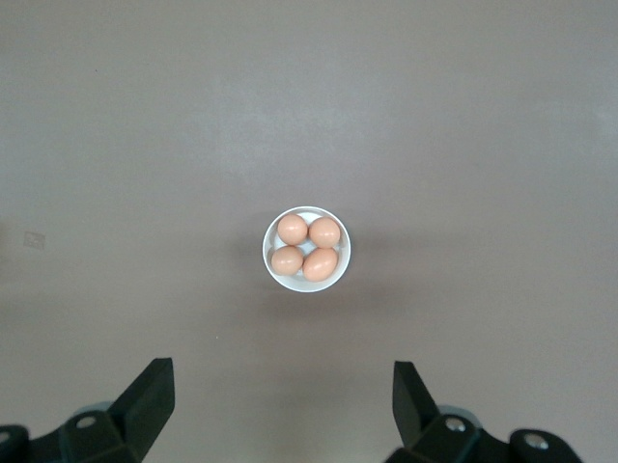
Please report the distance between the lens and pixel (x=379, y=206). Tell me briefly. Close to 55.0 centimeters.
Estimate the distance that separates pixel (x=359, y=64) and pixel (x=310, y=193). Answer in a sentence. I get 19.3 centimeters.
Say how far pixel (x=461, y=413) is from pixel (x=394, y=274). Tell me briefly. Straight line: 26.2 centimeters.
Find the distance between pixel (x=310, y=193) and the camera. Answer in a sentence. It's roughly 54.5 centimeters from the lens.
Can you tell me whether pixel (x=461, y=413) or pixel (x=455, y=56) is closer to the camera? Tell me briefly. Pixel (x=455, y=56).
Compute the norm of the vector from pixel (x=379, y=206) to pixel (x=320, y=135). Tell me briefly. Just about 13.4 centimeters.
